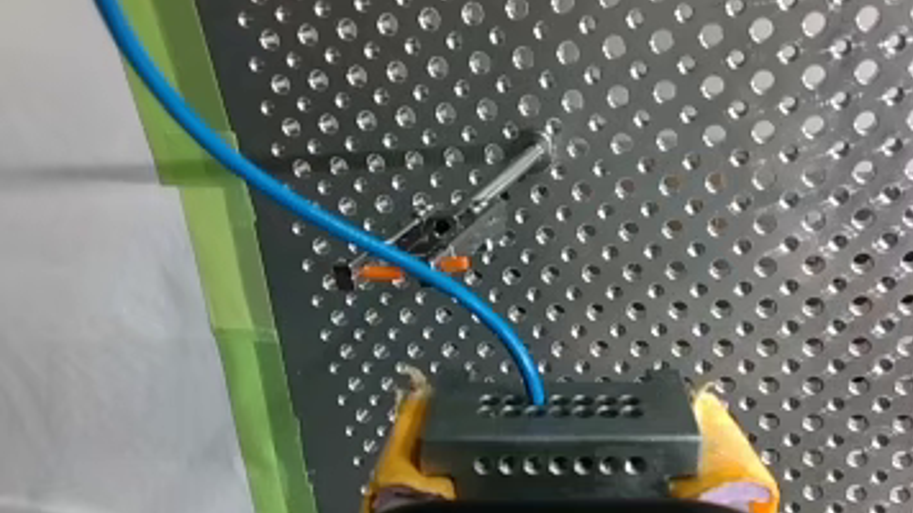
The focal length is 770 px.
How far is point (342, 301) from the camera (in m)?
0.408
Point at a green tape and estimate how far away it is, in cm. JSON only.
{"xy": [224, 244], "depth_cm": 41.2}
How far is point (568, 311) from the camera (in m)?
0.380
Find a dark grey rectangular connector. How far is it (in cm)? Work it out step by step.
Position in the image: (598, 445)
Opposite edges: (424, 438), (698, 434)
Size in the image = √((698 - 424)² + (438 - 434)²) = 274 px
Physical size ≈ 3.9 cm
Depth = focal length × physical size / size in the image = 770 × 3.9 / 274 = 11.0 cm
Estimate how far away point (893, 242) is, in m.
0.334
